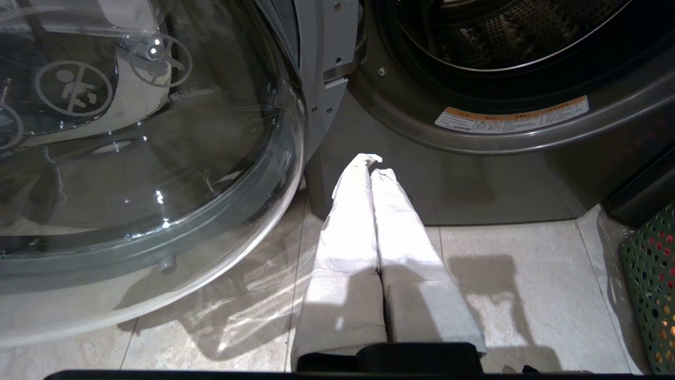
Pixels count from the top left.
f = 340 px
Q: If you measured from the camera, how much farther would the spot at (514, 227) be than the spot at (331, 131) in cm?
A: 25.9
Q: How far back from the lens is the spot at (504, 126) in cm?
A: 57.0
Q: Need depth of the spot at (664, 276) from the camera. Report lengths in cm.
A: 63.4
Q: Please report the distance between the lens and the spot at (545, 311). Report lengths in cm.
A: 71.0
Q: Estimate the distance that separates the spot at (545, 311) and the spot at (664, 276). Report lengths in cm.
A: 21.2
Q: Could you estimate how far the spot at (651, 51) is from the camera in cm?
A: 46.5
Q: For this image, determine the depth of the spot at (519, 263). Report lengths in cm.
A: 76.8
